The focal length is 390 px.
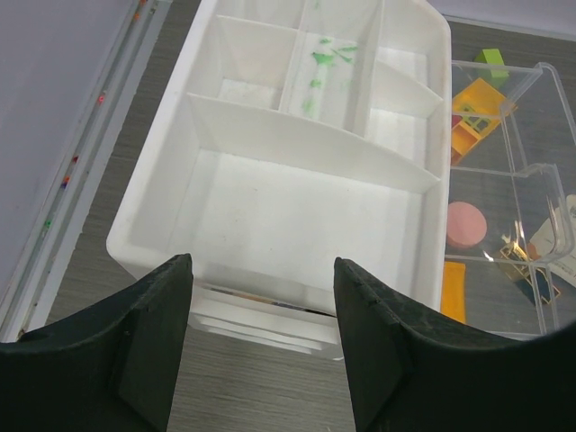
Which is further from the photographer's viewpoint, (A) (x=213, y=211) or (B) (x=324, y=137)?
(A) (x=213, y=211)

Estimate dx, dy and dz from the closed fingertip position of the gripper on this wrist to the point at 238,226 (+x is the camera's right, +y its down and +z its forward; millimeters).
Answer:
(-21, -12, 92)

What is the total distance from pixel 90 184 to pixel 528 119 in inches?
18.66

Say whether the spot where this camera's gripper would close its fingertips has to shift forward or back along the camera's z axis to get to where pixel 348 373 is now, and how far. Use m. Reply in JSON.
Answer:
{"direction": "back", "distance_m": 0.026}

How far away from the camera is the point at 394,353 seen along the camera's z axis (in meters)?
0.08

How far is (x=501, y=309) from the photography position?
0.45 meters

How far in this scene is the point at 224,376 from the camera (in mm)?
395

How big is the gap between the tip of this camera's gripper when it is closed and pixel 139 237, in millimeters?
70

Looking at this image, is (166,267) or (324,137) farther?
(324,137)

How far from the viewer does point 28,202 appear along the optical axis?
0.47 m

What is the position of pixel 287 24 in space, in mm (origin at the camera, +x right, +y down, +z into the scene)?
(-1, -145, 294)

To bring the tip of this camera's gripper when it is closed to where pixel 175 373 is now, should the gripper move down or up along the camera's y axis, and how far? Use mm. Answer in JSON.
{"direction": "down", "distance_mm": 31}

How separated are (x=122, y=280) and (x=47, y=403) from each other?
0.40 metres

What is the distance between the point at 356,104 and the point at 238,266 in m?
0.13

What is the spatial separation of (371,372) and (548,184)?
30.8 cm

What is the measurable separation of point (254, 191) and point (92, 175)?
12.55 inches

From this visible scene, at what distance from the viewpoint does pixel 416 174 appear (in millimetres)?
240

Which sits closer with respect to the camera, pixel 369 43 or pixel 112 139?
pixel 369 43

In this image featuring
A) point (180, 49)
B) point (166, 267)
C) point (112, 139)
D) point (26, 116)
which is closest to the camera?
point (166, 267)

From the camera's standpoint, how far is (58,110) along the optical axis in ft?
1.61

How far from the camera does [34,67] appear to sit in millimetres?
431

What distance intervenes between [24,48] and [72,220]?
0.20m

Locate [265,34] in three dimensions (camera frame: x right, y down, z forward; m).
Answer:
(-0.015, -0.113, 0.242)

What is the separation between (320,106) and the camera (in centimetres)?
27.7

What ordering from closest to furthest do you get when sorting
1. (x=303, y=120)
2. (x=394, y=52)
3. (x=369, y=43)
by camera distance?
(x=303, y=120) → (x=369, y=43) → (x=394, y=52)

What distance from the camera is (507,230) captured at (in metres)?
0.48

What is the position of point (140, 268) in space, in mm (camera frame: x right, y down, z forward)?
(-67, 24, 172)
